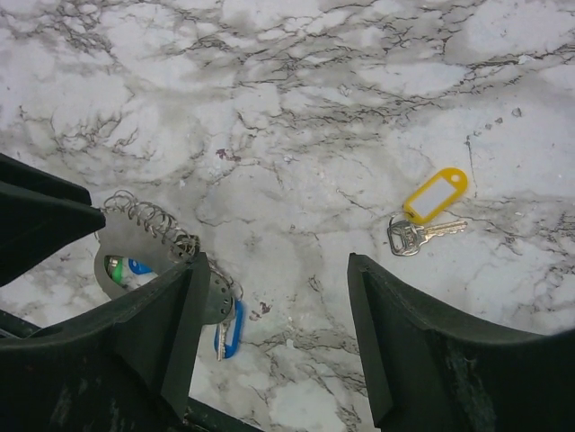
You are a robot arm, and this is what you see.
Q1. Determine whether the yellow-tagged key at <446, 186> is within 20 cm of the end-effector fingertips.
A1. Yes

